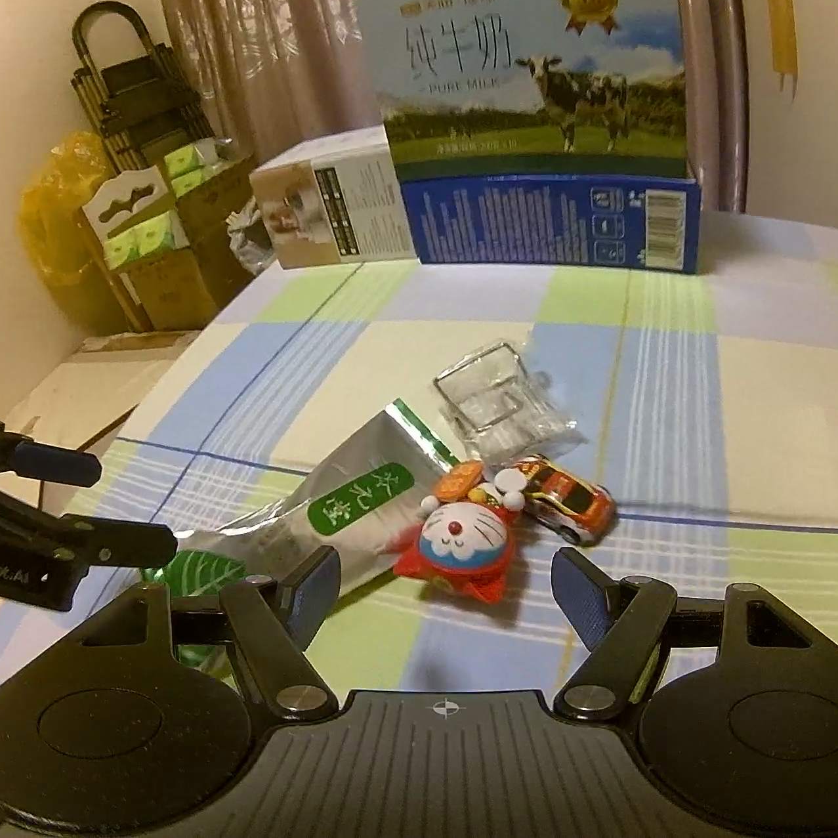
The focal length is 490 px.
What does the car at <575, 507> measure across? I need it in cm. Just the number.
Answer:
3.0
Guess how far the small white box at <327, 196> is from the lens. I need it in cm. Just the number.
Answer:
47.1
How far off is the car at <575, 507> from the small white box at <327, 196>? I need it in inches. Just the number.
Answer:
16.5
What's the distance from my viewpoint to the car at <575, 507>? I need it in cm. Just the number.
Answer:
23.7
